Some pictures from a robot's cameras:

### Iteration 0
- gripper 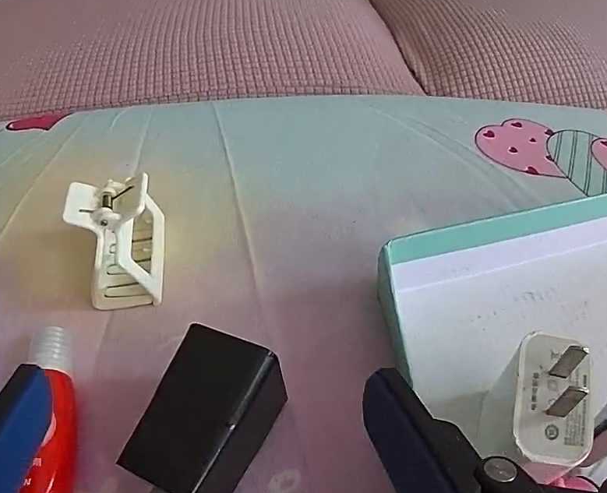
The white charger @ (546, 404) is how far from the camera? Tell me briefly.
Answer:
I'd estimate 120 millimetres.
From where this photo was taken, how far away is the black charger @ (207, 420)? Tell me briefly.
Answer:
The camera is 127 millimetres from the black charger @ (207, 420).

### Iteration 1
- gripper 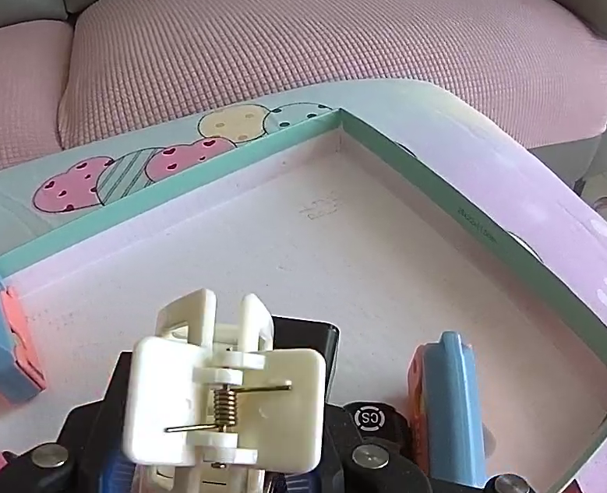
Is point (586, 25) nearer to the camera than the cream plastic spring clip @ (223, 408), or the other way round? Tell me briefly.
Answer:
The nearer one is the cream plastic spring clip @ (223, 408).
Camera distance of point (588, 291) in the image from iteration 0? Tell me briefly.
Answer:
It's about 191 millimetres away.
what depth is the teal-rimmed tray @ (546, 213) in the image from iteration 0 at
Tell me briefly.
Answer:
Roughly 188 millimetres from the viewpoint.
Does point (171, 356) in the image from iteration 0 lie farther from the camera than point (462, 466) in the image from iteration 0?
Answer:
yes
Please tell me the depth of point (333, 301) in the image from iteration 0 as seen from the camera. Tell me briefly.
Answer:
197 millimetres, roughly.
